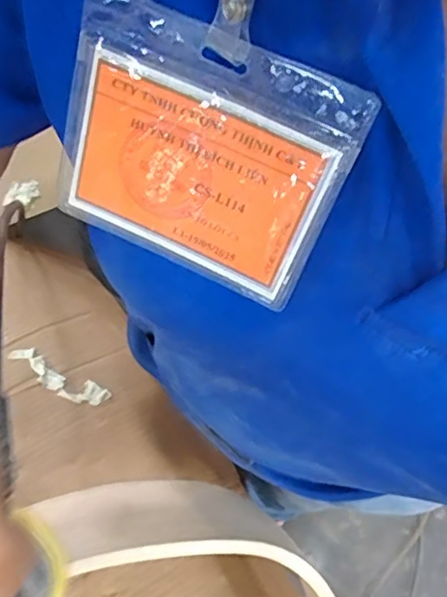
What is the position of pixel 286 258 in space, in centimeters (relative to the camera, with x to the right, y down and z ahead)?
(2.3, -1.4, 21.3)

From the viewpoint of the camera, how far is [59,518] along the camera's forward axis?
0.59m

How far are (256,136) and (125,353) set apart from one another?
577mm

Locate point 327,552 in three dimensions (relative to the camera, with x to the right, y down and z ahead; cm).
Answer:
(22.8, 55.9, 127.8)

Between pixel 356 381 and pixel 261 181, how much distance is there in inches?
3.83

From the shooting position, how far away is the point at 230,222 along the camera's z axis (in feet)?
0.70

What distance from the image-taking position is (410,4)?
15.8 cm

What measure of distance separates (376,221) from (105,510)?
49.0 cm

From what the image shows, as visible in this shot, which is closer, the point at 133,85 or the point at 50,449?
the point at 133,85

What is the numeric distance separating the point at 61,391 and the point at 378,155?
23.17 inches

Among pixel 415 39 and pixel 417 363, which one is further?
pixel 417 363

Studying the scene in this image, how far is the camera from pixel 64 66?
0.21 m

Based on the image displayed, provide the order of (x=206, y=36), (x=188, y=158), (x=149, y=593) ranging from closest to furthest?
(x=206, y=36) < (x=188, y=158) < (x=149, y=593)

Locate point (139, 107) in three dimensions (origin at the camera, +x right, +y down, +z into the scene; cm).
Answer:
(-2.9, -6.6, 20.4)

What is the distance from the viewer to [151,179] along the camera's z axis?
8.52 inches

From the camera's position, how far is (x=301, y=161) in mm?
195

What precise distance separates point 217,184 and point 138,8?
0.203 ft

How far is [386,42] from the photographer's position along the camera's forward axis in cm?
16.4

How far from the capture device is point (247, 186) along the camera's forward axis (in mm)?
206

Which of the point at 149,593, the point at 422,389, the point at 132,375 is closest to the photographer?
the point at 422,389

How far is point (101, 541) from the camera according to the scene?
513 millimetres

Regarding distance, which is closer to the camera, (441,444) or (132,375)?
(441,444)

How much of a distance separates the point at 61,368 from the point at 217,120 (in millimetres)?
569
